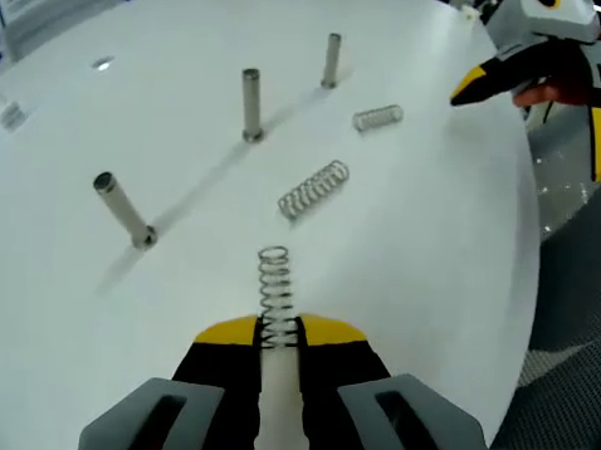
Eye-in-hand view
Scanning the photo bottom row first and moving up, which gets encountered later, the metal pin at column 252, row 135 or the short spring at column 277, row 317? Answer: the metal pin
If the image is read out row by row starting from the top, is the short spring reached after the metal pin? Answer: yes
